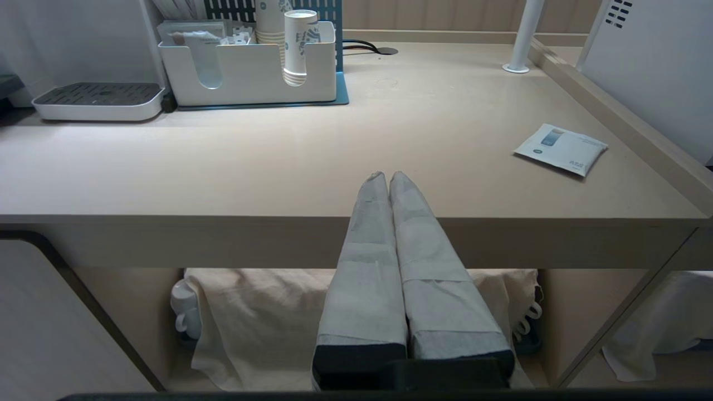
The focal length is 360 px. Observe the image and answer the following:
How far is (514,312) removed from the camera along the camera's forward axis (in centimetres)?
73.8

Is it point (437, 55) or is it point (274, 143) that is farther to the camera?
point (437, 55)

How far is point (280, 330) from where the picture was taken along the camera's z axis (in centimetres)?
75.7

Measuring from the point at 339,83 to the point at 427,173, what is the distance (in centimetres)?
32.8

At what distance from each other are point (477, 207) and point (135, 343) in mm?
625

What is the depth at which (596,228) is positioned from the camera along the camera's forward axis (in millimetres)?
434

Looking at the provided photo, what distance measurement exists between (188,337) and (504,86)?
84.5 cm

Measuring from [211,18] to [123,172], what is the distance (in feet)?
1.01

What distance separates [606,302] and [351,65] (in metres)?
0.67

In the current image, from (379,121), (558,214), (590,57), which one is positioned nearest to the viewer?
(558,214)

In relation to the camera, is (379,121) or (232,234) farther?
(379,121)

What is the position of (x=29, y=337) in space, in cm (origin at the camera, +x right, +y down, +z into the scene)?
(-52.4, 21.3, 58.5)

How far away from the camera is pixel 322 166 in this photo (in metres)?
0.50

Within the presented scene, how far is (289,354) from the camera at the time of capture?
2.529 feet

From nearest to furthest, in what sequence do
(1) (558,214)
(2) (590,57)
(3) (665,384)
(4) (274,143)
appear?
(1) (558,214) < (4) (274,143) < (2) (590,57) < (3) (665,384)

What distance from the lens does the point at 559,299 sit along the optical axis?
71.6 centimetres

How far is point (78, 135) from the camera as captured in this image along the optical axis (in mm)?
556

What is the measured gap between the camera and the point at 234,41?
584 millimetres

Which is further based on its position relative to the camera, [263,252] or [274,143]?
[274,143]

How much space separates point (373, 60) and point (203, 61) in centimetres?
39.2

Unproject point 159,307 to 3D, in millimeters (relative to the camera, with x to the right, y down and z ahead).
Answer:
(-384, 200, 710)

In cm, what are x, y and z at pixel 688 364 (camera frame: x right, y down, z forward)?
(73.9, 35.1, 79.5)

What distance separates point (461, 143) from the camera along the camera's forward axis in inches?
21.56
